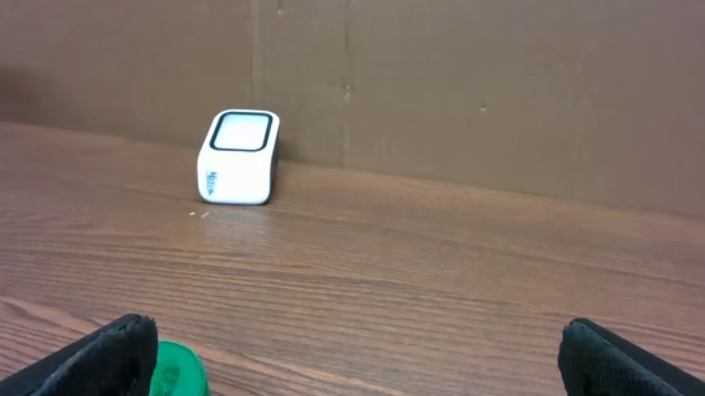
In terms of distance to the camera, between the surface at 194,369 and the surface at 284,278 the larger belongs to the surface at 284,278.
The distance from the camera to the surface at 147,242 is 45 centimetres.
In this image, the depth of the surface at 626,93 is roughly 52 centimetres.
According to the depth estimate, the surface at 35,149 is 67 centimetres from the camera.
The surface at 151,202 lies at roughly 53 centimetres from the camera.
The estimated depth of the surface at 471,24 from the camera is 53 centimetres.
